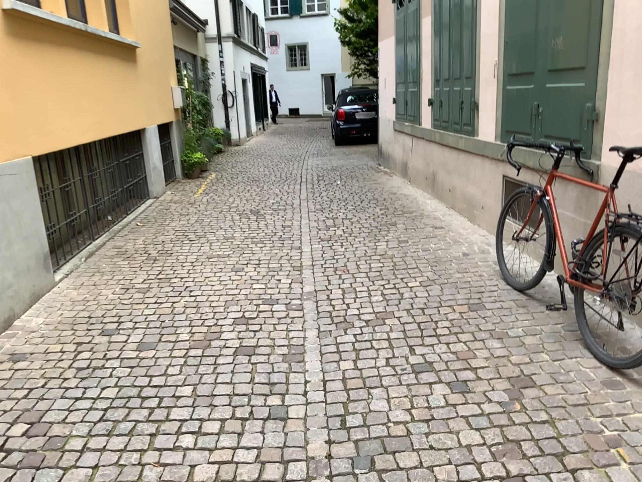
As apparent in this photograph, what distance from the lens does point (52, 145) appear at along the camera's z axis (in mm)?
4293

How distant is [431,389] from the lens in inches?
105

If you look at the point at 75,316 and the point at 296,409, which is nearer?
the point at 296,409

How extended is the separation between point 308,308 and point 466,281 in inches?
49.1

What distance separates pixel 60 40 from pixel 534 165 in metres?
3.96

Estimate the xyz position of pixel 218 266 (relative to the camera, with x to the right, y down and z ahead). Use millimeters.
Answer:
(-849, 217, 4652)

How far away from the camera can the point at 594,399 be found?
8.08 feet

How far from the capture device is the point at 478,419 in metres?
2.39

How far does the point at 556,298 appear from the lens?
144 inches

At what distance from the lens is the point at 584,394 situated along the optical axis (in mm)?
2549

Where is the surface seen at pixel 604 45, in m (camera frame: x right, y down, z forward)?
(1.69, -1.15, 3.12)

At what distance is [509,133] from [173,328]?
3110 mm

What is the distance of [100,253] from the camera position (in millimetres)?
4988

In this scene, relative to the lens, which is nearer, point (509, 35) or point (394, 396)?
point (394, 396)

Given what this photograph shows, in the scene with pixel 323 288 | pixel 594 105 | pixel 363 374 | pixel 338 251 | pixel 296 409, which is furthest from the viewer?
pixel 338 251

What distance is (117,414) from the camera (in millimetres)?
2553

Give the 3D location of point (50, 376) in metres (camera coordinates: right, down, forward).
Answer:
(-1.43, 0.73, 2.88)

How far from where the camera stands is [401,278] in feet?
13.7

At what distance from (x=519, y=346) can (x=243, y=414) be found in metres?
1.60

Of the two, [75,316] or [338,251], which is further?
[338,251]

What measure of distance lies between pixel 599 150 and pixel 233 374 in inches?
101

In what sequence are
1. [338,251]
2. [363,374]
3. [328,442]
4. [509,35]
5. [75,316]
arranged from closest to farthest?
[328,442] → [363,374] → [75,316] → [509,35] → [338,251]

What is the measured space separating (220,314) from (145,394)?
1028 mm
